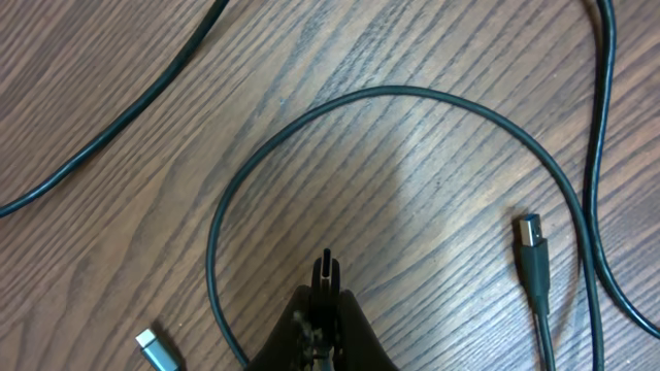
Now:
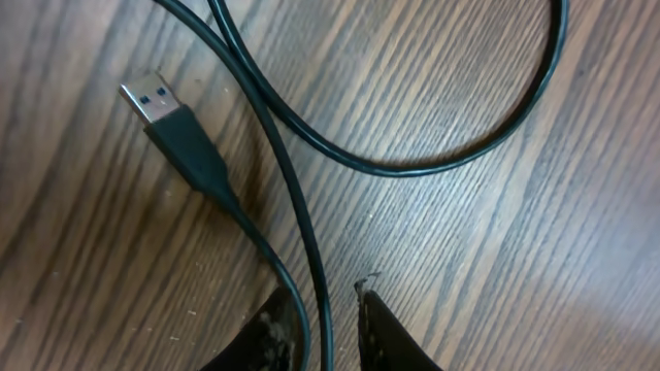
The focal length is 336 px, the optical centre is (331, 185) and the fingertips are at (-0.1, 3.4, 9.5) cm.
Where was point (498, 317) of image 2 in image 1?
out of view
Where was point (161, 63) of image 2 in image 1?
[537, 207]
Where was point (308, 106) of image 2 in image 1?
[618, 265]
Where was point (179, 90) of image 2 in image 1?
[541, 227]
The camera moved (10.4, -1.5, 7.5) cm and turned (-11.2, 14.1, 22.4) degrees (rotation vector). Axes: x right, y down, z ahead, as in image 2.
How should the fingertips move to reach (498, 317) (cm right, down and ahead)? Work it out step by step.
Match in image 1: out of view, so can't triangulate
Estimated depth ≈ 16.9 cm
Right of the camera = (x - centre x) × depth / focal length = (498 - 331) × 16.9 / 336 = 8.4 cm
Down from the camera = (y - centre y) × depth / focal length = (317 - 185) × 16.9 / 336 = 6.6 cm
From the fingertips = (right, down, depth) - fingertips = (8.4, 6.6, 16.9) - (-0.1, 3.4, 9.5) = (8.5, 3.2, 7.4) cm
Would the fingertips close on that exact spot? no
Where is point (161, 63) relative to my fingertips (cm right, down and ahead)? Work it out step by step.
Match in image 1: (537, 207)
Lens distortion: small
Corrected for the turn = (537, 207) rotated by (11.2, -14.1, -22.4) degrees = (423, 85)
Shift in x = 423 - 161 = 262 px
Pixels from centre = 423 - 331 = 92 px
Depth = (focal length × move right - pixels from centre × move ahead) / shift = (336 × 10.4 - 92 × 7.5) / 262 = (3494.4 - 690) / 262 = 2804.4 / 262 = 10.7 cm
Right of the camera = (x - centre x) × depth / focal length = (161 - 331) × 10.7 / 336 = -5.4 cm
Down from the camera = (y - centre y) × depth / focal length = (63 - 185) × 10.7 / 336 = -3.9 cm
From the fingertips = (right, down, depth) - fingertips = (-5.4, -3.9, 10.7) - (-0.1, 3.4, 9.5) = (-5.3, -7.3, 1.2) cm
Would the fingertips close on that exact spot? no
